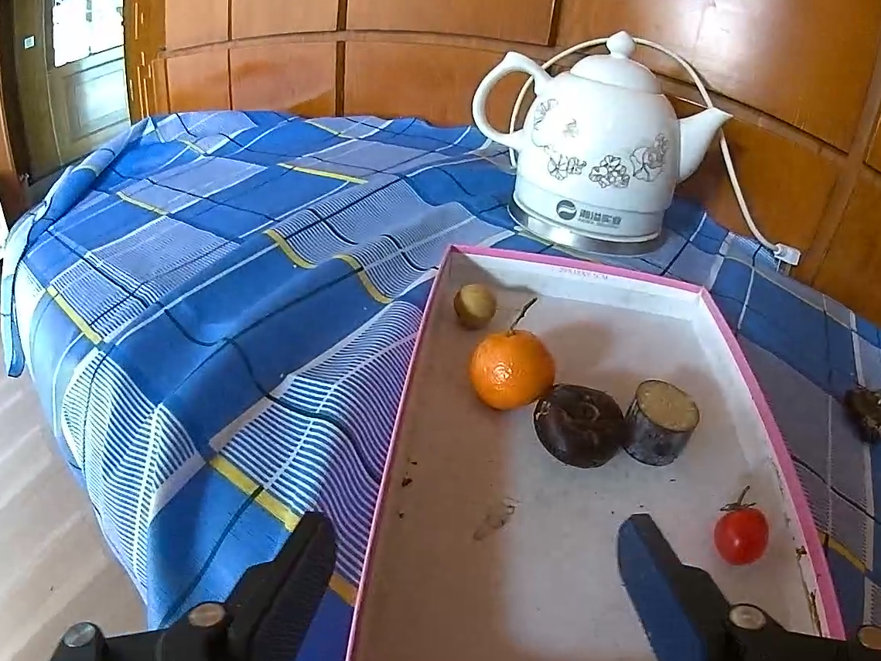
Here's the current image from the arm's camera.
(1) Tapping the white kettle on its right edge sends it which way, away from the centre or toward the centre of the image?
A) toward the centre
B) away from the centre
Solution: A
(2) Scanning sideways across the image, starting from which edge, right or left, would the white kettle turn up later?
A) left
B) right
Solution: A
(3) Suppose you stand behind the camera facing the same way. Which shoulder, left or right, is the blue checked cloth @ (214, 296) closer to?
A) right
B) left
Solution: B
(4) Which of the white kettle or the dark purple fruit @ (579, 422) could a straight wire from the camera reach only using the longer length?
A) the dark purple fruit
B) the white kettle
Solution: B
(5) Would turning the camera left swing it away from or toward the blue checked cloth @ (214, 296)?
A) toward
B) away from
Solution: A
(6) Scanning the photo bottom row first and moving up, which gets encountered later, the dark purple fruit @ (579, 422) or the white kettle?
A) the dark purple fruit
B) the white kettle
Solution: B
